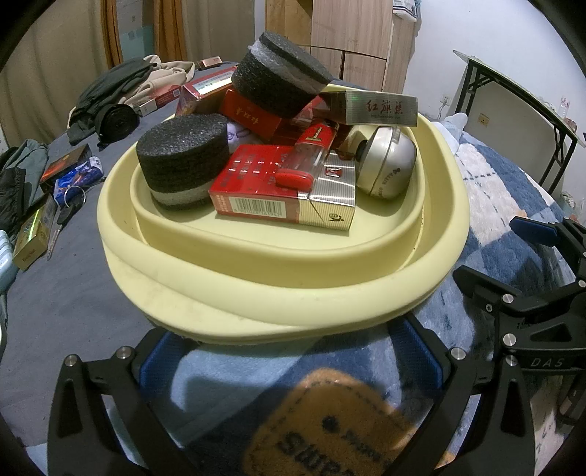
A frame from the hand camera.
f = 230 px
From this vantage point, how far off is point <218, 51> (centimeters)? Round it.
130 cm.

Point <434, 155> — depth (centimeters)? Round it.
14 cm.

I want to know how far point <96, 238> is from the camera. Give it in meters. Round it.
0.13 m.

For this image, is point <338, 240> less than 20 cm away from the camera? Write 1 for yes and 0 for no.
1

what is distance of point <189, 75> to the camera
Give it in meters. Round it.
0.37 m.

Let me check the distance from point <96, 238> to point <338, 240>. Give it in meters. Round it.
0.18 m.

